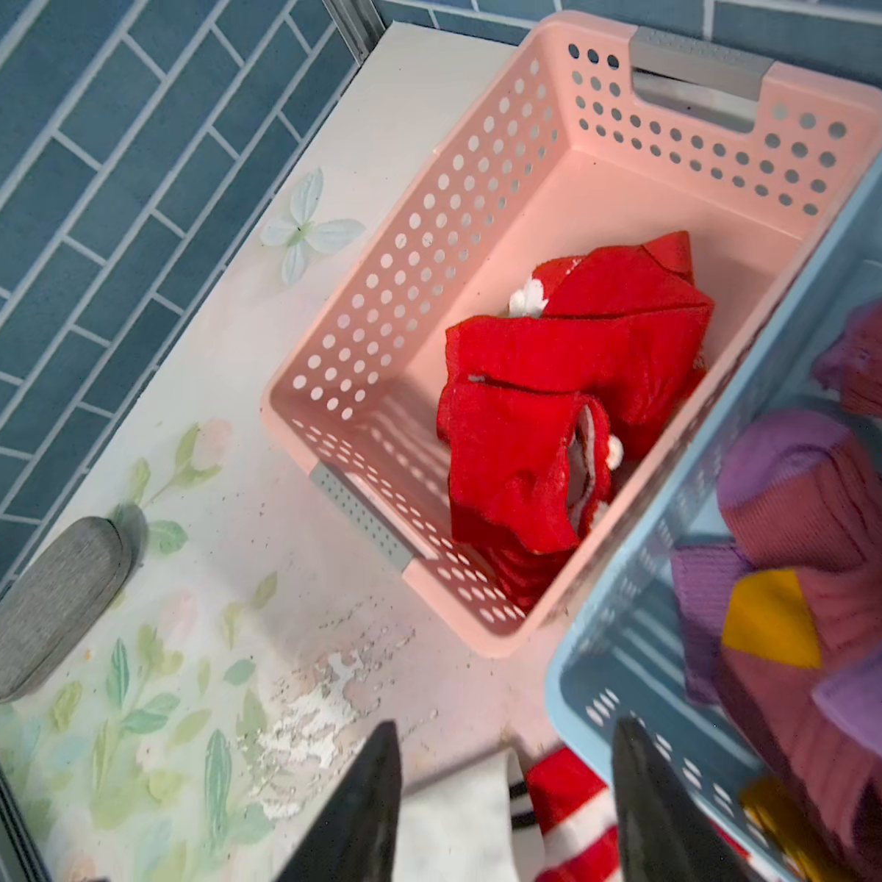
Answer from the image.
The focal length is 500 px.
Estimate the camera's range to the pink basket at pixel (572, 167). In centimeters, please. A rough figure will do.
About 37 cm
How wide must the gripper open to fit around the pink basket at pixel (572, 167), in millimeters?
About 297 mm
